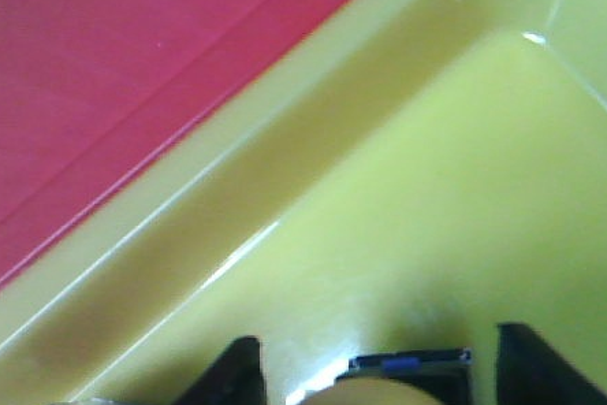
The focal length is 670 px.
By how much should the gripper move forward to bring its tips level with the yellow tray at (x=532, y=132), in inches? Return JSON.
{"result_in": 3.1}
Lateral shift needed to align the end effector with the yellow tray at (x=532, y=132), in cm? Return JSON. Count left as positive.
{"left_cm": -3.9}
